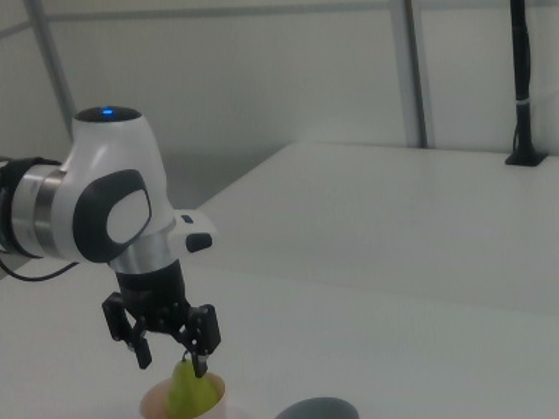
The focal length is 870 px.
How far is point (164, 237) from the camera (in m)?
0.999
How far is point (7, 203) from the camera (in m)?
0.881
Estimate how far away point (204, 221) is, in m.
1.043
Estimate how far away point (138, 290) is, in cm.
102.8
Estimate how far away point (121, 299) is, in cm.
109.6
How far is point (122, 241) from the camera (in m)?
0.906
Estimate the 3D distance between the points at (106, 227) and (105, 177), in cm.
5.4
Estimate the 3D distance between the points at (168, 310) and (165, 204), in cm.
14.0
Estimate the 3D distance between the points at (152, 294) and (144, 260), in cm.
5.1
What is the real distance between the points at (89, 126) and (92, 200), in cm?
9.2
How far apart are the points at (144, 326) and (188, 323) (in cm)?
5.4
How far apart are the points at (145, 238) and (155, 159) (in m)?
0.089
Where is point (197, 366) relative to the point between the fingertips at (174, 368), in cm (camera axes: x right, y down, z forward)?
3.7, -0.3, -3.0
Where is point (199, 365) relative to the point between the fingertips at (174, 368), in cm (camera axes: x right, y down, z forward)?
4.0, -0.5, -2.6
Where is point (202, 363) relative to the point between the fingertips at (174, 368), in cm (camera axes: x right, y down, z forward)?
4.4, -0.6, -2.9
